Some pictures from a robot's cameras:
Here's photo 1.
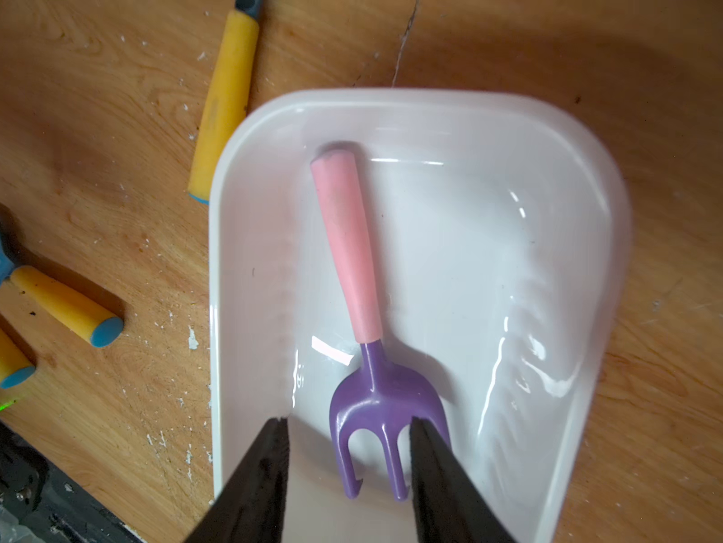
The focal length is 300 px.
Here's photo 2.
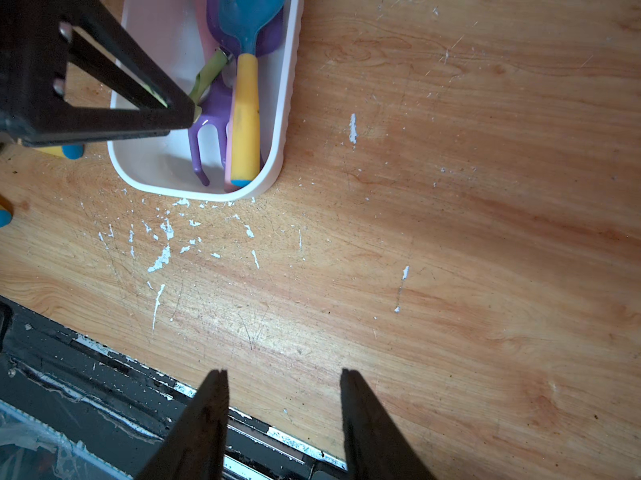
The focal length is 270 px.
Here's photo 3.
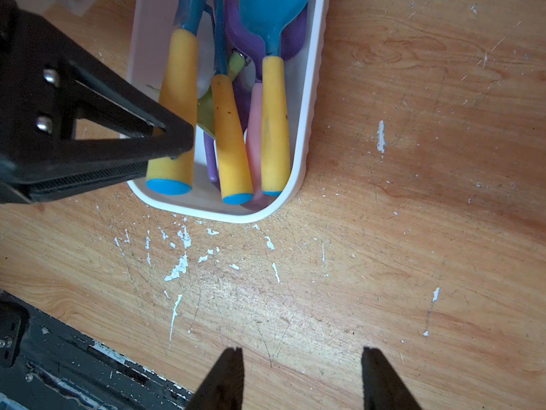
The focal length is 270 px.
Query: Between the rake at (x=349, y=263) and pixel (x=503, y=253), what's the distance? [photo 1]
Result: roughly 8.5 centimeters
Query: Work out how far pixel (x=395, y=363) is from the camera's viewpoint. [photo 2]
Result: The depth is 26.8 centimeters.
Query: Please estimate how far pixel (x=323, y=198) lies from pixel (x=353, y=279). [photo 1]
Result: Estimated: 4.6 centimeters.
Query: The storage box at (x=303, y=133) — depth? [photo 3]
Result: I'd say 20.0 centimeters.
